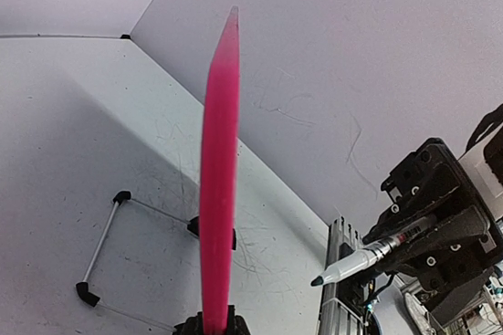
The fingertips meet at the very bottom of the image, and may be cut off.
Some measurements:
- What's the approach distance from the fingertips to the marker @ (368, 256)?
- 3.8 cm.
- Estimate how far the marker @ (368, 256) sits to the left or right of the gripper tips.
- Right: 7.0 cm.
